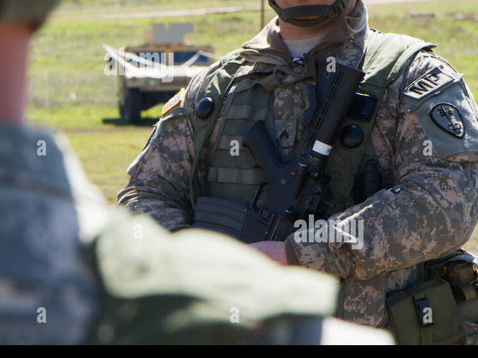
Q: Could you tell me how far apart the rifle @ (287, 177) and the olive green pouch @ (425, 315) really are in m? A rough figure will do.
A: 0.3 metres
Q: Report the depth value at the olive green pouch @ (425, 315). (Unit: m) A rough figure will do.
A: 2.4 metres
